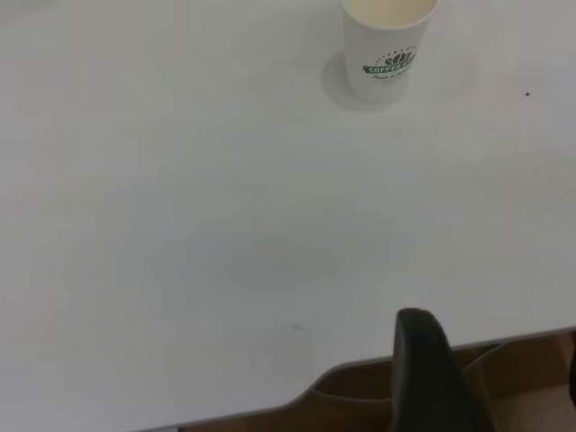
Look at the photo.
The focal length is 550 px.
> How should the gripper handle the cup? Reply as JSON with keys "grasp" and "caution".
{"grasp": "close gently around the sides, keeping it upright", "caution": "use light force so the thin wall doesn't crush, and don't tip it in case there's liquid inside"}
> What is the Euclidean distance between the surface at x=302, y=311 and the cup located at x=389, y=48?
about 0.246 m
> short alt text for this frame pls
Coffee cup on a white surface, seen from above
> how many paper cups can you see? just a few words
one paper cup
